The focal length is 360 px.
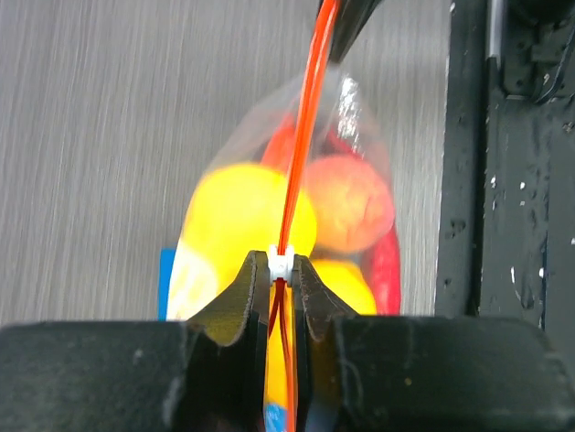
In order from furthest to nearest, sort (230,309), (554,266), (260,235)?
(554,266)
(260,235)
(230,309)

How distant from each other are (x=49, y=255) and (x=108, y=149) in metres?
0.127

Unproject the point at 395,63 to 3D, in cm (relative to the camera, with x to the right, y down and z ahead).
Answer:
(11.4, -16.0, 37.6)

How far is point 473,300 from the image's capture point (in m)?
0.354

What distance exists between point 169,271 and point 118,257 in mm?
68

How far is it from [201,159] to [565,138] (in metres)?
0.367

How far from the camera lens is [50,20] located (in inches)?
15.77

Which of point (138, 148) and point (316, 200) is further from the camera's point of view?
point (138, 148)

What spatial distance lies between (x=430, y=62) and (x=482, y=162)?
0.118 metres

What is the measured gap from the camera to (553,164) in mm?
352

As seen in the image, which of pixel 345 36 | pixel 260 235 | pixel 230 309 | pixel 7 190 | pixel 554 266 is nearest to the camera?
pixel 230 309

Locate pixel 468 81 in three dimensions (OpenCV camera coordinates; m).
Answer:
(0.194, -0.143, 0.381)

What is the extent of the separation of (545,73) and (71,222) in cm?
50.9

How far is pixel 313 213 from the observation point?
0.199 metres

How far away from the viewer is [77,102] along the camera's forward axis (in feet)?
1.277

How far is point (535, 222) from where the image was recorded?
349 mm

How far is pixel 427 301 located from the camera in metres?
0.350

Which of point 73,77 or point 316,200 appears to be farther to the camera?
point 73,77

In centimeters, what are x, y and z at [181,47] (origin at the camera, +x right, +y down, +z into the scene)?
(-11.6, -18.4, 39.0)

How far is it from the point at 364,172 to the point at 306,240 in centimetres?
6.0

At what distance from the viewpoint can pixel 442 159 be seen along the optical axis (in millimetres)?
364

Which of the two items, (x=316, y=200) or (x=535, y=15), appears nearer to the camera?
(x=316, y=200)

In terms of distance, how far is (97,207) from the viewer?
1.234ft
